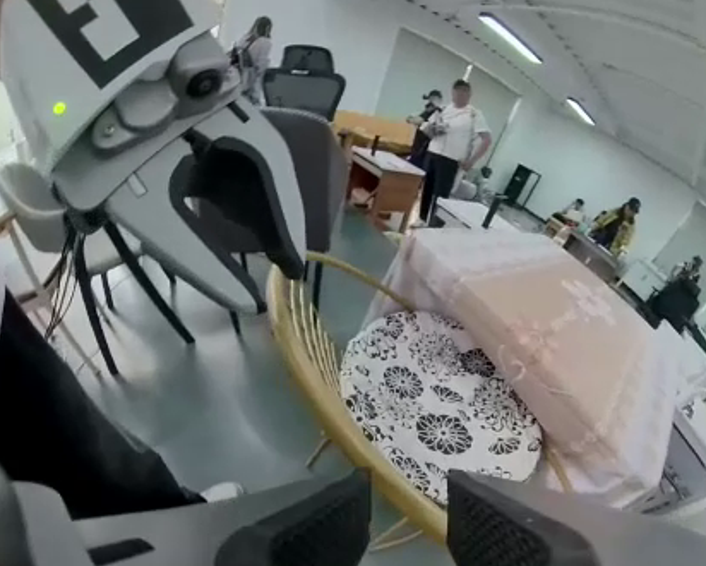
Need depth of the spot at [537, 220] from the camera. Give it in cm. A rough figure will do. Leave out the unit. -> 472
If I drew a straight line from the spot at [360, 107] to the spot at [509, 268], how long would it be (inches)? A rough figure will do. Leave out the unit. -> 167
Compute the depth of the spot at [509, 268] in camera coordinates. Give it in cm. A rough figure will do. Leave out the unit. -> 50
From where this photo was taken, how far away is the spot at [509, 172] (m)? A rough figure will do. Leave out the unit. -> 5.14
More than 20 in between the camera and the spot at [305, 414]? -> Yes
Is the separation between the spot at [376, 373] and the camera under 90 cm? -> Yes
